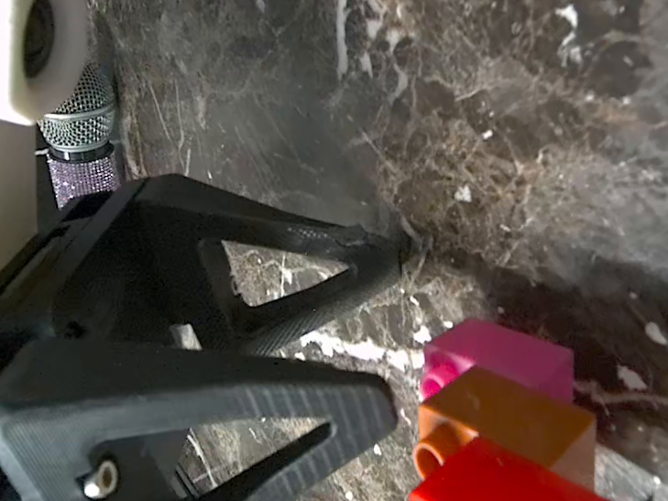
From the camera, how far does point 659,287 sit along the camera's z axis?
11.9 centimetres

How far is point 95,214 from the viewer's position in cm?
19.4

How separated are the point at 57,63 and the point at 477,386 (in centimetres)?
11.5

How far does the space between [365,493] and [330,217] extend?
0.110m

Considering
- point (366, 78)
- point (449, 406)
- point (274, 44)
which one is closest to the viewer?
point (449, 406)

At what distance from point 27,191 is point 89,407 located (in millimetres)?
66

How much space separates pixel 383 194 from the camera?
19.7 cm

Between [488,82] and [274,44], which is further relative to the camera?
[274,44]

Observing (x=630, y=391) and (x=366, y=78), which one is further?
(x=366, y=78)

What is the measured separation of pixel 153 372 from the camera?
141mm

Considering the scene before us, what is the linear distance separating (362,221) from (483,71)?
7.7 centimetres

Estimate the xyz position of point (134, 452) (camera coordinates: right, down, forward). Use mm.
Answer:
(-43, 42, 151)

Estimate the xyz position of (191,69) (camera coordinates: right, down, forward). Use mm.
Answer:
(-68, -85, 314)

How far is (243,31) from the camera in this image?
254 millimetres

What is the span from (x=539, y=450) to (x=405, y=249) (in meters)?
0.090

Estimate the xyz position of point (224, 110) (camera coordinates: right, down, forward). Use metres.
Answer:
(-0.048, -0.061, 0.290)

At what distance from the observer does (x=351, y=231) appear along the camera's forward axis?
0.191 metres

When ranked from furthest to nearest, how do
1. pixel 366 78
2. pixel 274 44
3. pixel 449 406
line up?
pixel 274 44, pixel 366 78, pixel 449 406

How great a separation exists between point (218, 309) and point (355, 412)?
3.07 inches

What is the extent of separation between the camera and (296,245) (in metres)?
0.192

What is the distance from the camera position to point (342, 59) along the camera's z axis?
19.7 cm

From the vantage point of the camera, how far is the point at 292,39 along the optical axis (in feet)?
0.726
